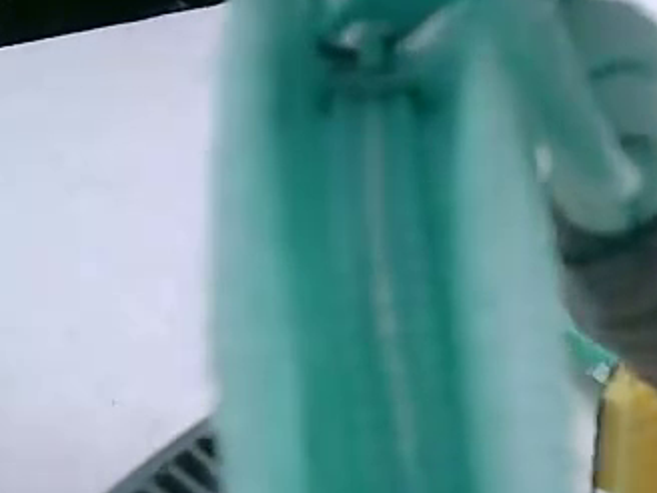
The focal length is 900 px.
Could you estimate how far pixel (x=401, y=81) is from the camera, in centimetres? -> Approx. 8.2 centimetres
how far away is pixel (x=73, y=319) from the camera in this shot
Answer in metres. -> Approx. 0.335 metres
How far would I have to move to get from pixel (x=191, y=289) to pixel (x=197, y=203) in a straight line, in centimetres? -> Approx. 4.8 centimetres
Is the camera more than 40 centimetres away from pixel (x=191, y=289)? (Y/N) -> N
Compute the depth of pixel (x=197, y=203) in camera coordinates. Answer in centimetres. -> Approx. 37.4 centimetres
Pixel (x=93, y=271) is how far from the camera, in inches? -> Approx. 13.8 inches
